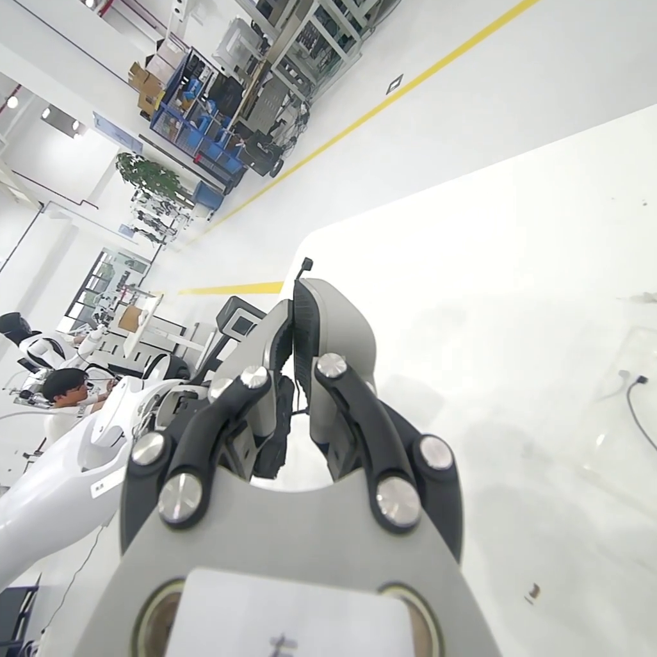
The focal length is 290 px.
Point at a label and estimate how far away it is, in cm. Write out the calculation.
Location: (229, 613)
Edges: (177, 612), (408, 612)
Apparent size = 408 - 177 = 231 px
Real size ≈ 3.5 cm
Depth = focal length · real size / apparent size = 290 · 3.5 / 231 = 4.4 cm
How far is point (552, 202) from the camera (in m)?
0.270
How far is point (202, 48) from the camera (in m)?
4.171
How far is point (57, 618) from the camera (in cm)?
283.1
